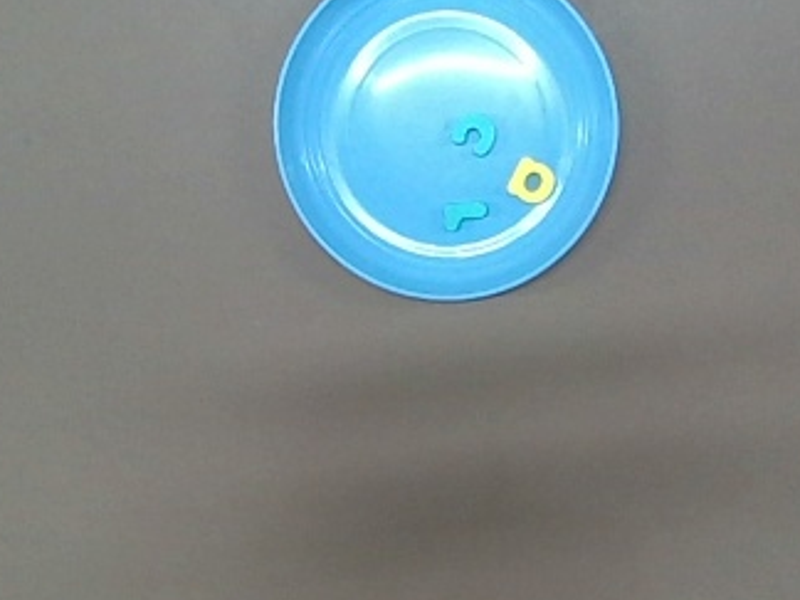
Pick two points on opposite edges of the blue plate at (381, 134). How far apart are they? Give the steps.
Actual span ≈ 19.9 cm
Edge pixels: (272, 125), (620, 125)
Apparent span = 620 − 272 = 348 px
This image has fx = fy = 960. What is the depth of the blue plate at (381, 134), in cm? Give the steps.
Distance = focal length × actual span ÷ apparent span = 960 × 19.9 ÷ 348 = 54.9 cm
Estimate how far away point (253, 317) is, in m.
0.595
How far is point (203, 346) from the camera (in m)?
0.599
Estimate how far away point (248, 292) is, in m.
0.592
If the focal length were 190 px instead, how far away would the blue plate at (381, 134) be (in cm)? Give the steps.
Distance = focal length × actual span ÷ apparent span = 190 × 19.9 ÷ 348 = 10.9 cm
